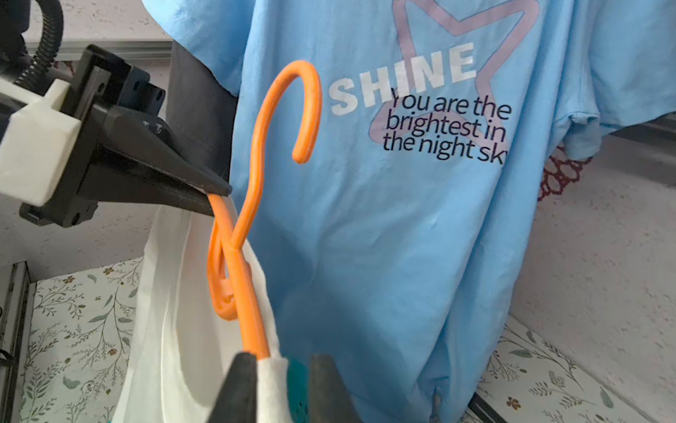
Query: Checking: how far is the spot at pixel column 592, row 346 from my camera right now? [cm]
Result: Its depth is about 65.8cm.
Query: Relative to the camera, is the spot at pixel column 204, row 195 nearer than the spot at pixel column 322, row 369?
Result: no
Query: distance from camera to the spot at pixel column 172, row 169? [cm]
Result: 21.3cm or so.
Query: What's the range from the camera to the spot at pixel column 587, row 223? [cm]
Result: Around 62.3cm.
Query: Which would the camera see as farther away: the spot at pixel column 131, row 105 or the spot at pixel column 7, row 187?
Result: The spot at pixel column 131, row 105 is deeper.
Query: Checking: how far is the spot at pixel column 7, row 187 from the spot at pixel column 204, row 195? [cm]
Result: Somewhere around 10.9cm.
